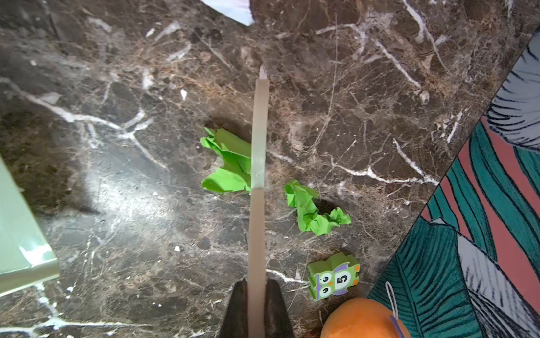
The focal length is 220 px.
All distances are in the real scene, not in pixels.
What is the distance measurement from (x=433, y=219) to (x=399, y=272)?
10.7cm

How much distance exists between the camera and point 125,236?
220mm

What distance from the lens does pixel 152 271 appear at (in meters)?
0.243

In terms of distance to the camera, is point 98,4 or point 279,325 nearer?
point 279,325

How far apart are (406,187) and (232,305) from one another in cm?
31.6

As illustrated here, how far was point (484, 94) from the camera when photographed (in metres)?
0.304

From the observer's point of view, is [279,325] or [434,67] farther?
[434,67]

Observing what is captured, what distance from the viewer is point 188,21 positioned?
178 mm

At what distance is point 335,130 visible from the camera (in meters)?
0.256

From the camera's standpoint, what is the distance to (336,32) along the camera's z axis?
219 millimetres

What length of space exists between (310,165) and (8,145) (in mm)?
278

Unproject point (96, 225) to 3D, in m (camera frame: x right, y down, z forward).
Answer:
(-0.173, 0.053, 0.208)

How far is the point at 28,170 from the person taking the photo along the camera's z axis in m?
0.175

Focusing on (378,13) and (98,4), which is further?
(378,13)

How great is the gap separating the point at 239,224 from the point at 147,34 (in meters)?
0.195

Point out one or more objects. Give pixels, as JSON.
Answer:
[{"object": "brush", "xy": [258, 140]}]

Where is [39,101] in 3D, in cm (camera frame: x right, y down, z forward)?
(-18.4, -5.1, 16.3)

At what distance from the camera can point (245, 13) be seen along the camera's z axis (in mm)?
181
